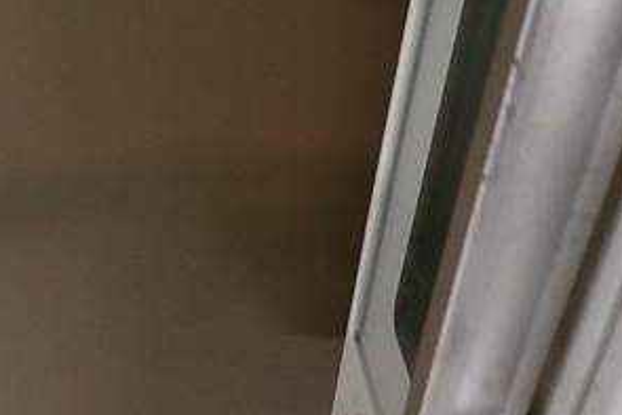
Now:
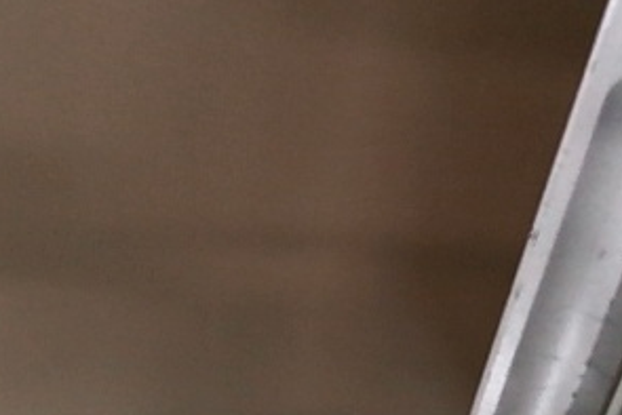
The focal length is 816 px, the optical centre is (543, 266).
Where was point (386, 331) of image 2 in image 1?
[143, 191]
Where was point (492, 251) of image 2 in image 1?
[242, 101]
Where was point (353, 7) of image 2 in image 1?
out of view
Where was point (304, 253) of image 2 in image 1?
[30, 106]
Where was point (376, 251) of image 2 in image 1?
[112, 103]
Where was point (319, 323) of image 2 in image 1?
[65, 184]
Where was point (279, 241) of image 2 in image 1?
out of view
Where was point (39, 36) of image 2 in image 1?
out of view
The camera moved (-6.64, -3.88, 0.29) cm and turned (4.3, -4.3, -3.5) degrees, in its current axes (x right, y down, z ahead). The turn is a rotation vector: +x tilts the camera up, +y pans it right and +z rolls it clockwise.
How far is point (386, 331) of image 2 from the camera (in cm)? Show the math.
Match in image 1: (143, 191)
Lens distortion: small
With the camera's turn undone = (143, 191) rotated by (-4.3, 4.3, 3.5) degrees = (221, 232)
Parallax in x = 221 - 386 = -165 px
Pixels from centre = 221 - 543 = -322 px
Depth = (focal length * move right - pixels from centre * move ahead) / parallax = (816 * (-6.64) - (-322) * 0.29) / (-165) = (-5418.24 - (-93.38)) / (-165) = -5324.86 / (-165) = 32.3 cm
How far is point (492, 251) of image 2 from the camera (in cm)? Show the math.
Match in image 1: (242, 101)
Lens distortion: small
With the camera's turn undone = (242, 101) rotated by (-4.3, 4.3, 3.5) degrees = (321, 152)
Parallax in x = 321 - 492 = -171 px
Pixels from centre = 321 - 543 = -222 px
Depth = (focal length * move right - pixels from centre * move ahead) / parallax = (816 * (-6.64) - (-222) * 0.29) / (-171) = (-5418.24 - (-64.38)) / (-171) = -5353.86 / (-171) = 31.3 cm
